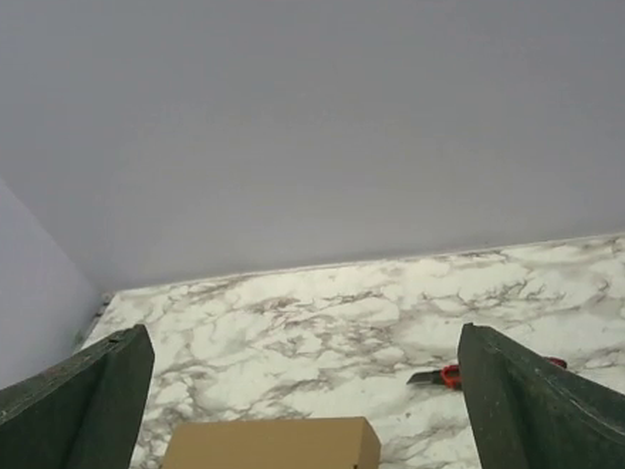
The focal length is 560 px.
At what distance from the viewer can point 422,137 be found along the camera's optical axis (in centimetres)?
75.9

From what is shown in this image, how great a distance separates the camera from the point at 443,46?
67.0 cm

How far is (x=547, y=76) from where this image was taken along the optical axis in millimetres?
665

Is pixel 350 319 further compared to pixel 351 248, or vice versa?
pixel 351 248

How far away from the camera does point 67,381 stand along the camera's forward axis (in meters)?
0.104

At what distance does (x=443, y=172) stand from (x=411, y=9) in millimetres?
233

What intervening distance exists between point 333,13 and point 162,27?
8.98 inches

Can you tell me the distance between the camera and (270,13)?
0.693 metres

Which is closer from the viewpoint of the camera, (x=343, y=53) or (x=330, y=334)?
(x=343, y=53)

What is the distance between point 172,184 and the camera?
3.049ft

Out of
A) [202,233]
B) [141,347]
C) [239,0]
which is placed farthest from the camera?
[202,233]

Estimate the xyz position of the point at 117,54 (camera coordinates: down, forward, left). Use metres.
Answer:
(-0.247, 0.784, 0.269)

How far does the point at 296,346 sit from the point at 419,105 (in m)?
0.389

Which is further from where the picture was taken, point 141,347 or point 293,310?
point 293,310

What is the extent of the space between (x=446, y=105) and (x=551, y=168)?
170mm

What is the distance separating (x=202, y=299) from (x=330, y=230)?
27.9 centimetres

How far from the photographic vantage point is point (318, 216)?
90.2 centimetres

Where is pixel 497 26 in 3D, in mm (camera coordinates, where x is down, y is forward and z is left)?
(-236, 641, -211)

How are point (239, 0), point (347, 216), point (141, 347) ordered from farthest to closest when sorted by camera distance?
point (347, 216) → point (239, 0) → point (141, 347)

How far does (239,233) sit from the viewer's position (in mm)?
973

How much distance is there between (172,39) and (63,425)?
72.2 centimetres

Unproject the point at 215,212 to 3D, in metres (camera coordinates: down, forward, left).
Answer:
(-0.036, 0.951, 0.165)

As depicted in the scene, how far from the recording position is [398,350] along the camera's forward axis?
2.492 ft
